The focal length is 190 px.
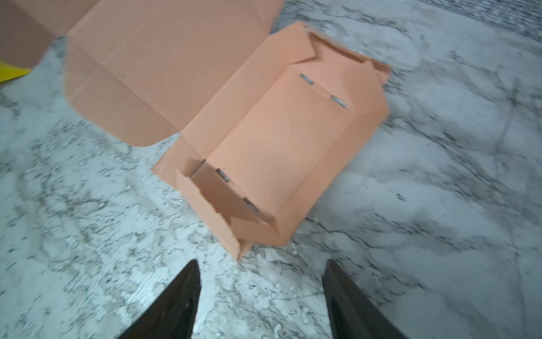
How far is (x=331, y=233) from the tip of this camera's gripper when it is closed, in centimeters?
11.7

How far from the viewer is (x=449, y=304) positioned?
0.540 ft

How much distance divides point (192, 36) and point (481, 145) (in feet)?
1.04

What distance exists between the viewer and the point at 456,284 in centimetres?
16.9

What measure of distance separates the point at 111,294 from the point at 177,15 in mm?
245

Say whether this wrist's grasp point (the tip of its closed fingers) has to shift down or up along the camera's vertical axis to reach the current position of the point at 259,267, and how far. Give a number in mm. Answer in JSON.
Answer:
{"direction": "down", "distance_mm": 43}

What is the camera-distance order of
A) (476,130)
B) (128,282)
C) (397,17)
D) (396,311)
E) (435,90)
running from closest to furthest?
(396,311) < (128,282) < (476,130) < (435,90) < (397,17)

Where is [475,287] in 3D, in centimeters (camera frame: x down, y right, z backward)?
(10.1, 18.7, -16.7)

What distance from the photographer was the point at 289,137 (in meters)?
0.21

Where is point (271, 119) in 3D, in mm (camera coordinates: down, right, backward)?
(-47, 9, -214)

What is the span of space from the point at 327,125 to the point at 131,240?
0.782 ft

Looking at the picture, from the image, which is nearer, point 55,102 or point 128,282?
point 128,282

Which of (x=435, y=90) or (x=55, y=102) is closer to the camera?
(x=435, y=90)

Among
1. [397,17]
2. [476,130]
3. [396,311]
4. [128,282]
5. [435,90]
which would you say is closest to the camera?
[396,311]

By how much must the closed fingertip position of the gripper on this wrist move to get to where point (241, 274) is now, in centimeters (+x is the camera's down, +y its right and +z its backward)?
(4.8, -2.2, -8.8)

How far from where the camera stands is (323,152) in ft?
0.65

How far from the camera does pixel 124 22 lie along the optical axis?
0.14m

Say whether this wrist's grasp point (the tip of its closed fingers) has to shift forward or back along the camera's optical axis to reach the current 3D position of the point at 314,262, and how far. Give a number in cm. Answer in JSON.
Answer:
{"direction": "forward", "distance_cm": 8.7}

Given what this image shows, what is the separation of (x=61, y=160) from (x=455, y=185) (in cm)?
46.3

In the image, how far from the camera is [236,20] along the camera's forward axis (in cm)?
17.6

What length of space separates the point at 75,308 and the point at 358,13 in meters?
0.50

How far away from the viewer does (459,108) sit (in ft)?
0.75

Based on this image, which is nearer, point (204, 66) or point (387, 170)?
point (204, 66)

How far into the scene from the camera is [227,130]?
214mm

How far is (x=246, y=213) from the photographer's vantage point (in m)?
0.19

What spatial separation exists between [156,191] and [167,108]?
0.10 m

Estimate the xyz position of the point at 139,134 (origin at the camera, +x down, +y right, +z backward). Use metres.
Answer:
(-0.025, -0.113, -0.172)
